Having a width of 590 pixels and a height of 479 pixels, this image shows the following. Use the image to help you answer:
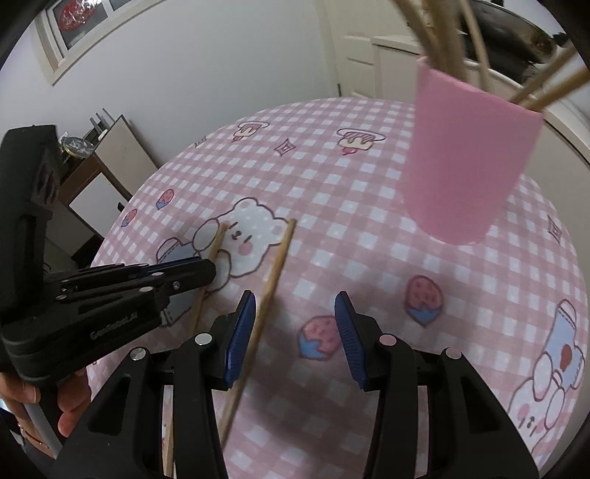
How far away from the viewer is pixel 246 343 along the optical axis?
0.309 ft

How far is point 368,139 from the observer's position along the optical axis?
21.0 centimetres

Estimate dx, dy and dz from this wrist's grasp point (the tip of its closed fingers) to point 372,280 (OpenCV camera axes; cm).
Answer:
(4.7, -1.2, 0.5)

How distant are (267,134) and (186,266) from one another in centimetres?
19.2

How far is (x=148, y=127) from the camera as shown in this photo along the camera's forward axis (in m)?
1.086

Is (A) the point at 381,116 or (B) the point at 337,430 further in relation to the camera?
(A) the point at 381,116

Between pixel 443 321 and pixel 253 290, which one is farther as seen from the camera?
pixel 253 290

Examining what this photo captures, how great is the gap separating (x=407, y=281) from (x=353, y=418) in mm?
87

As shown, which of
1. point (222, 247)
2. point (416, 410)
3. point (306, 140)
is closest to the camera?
point (416, 410)

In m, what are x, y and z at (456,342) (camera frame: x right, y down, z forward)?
(0.095, 0.060, 0.098)

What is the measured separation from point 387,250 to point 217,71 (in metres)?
1.447

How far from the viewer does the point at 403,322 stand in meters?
0.115

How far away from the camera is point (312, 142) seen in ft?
0.742

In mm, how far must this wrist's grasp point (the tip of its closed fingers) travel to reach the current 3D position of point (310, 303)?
11

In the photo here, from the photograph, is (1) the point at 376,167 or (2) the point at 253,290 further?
(1) the point at 376,167

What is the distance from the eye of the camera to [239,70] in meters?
1.085

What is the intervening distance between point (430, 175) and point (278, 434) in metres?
0.172

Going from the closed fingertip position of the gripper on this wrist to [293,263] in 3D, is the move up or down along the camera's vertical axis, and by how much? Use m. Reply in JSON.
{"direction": "up", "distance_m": 0.021}

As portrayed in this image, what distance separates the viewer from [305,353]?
0.390ft

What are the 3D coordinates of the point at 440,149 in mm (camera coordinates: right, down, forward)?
(75, -47, 93)

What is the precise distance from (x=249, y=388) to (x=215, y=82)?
4.917 feet

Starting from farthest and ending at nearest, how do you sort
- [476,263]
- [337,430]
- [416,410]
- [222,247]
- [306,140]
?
[306,140], [222,247], [476,263], [337,430], [416,410]

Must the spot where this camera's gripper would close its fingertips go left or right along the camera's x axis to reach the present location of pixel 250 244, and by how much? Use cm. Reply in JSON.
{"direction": "left", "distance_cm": 3.4}

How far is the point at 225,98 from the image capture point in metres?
1.196

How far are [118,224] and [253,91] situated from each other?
4.478 feet

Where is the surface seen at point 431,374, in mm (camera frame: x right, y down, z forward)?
(51, 49, 62)

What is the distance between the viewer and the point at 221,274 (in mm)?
161
